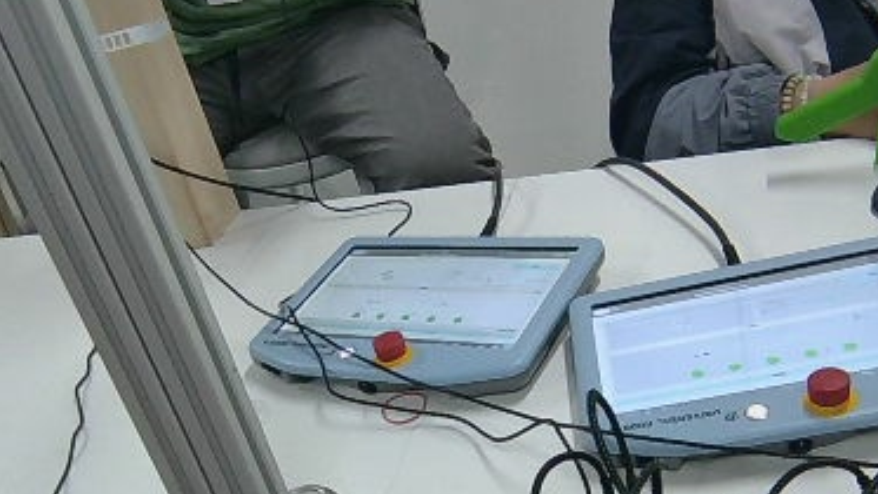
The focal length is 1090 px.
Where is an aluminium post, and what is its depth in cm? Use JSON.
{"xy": [95, 236], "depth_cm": 54.1}
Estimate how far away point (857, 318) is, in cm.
83.9
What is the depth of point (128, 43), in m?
1.21
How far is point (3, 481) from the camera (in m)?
1.02
